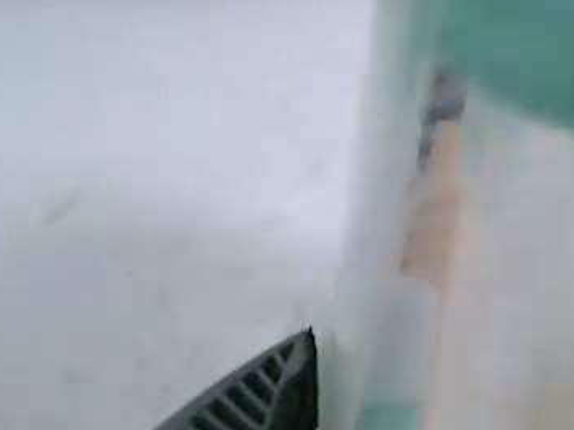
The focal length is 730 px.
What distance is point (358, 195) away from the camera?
298 mm

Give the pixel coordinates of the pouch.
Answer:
[542,237]

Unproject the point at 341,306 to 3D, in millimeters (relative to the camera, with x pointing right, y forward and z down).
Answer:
(20, 270, 34)

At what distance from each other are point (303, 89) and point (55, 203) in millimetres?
124

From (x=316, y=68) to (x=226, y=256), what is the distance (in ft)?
0.403

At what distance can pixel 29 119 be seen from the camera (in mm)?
339

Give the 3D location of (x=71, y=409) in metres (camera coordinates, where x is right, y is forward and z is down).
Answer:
(-0.069, 0.248, 0.063)

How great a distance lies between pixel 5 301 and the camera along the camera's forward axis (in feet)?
0.908

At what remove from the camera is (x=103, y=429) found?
24.3cm

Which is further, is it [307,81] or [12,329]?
[307,81]

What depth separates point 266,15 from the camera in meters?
0.391

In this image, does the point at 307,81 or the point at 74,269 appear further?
the point at 307,81

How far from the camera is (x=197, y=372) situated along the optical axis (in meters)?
0.254

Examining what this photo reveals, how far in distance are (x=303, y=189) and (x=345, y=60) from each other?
91 mm

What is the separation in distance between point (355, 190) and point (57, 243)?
11.9 cm

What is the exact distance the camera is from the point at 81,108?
34.4 centimetres

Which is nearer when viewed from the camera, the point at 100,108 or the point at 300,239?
the point at 300,239

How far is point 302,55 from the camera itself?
0.369 m
